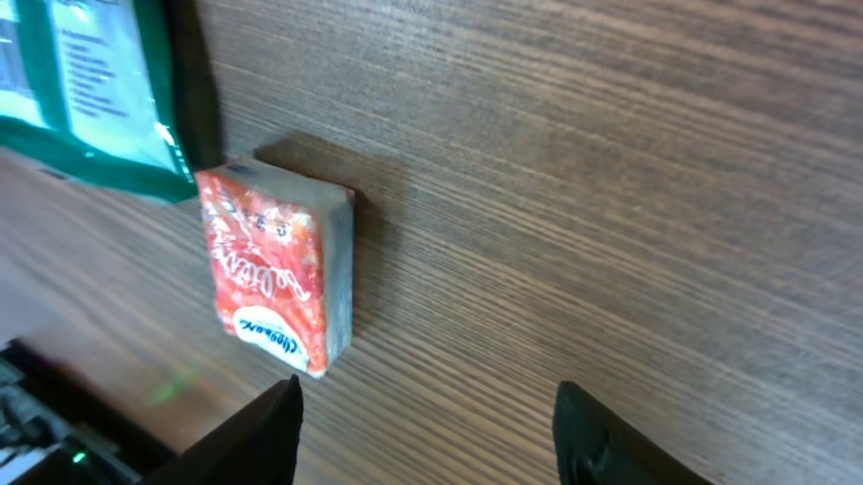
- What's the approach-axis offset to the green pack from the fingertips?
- 11.2 centimeters
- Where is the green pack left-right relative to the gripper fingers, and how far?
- 14.2 centimeters left
